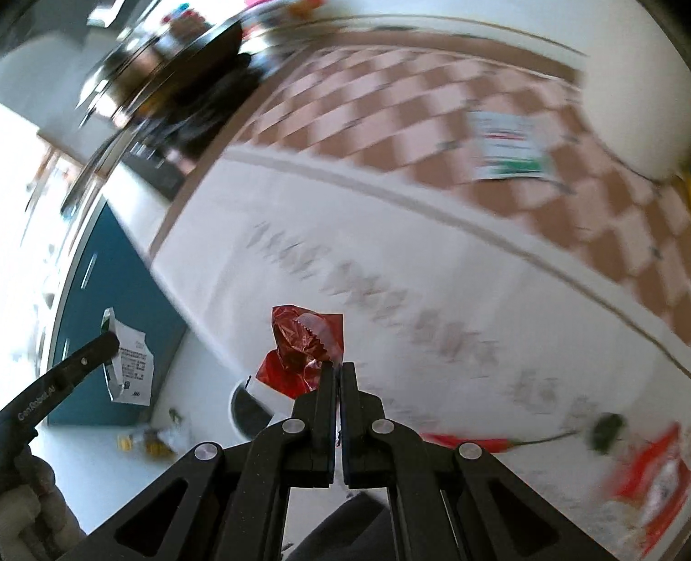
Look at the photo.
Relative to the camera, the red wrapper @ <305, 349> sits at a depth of 12.4 cm.
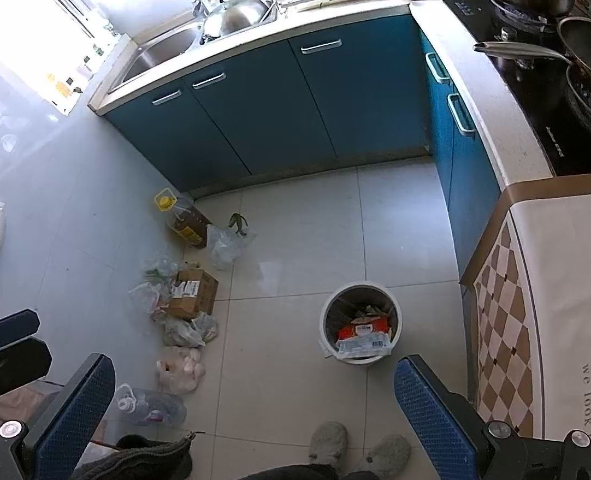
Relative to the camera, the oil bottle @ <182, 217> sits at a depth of 142.9 cm.
